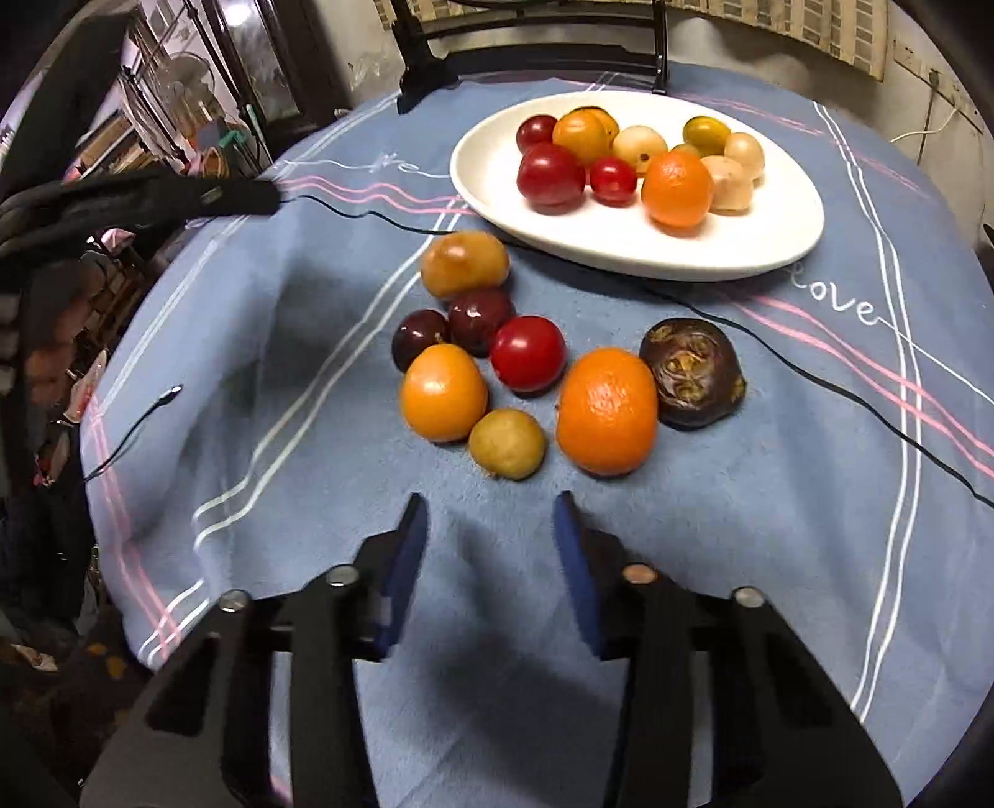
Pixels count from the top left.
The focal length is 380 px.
Question: To wedge a folded napkin into the gap between the dark brown fruit seen at <691, 360> and the red tomato-like fruit seen at <529, 346>, which side of the dark brown fruit seen at <691, 360> should it go against, from the camera's view: left or right?
Answer: left

Question: If the dark brown fruit seen at <691, 360> were pushed a little toward the left edge of the frame, would it get farther from the centre?
Answer: no

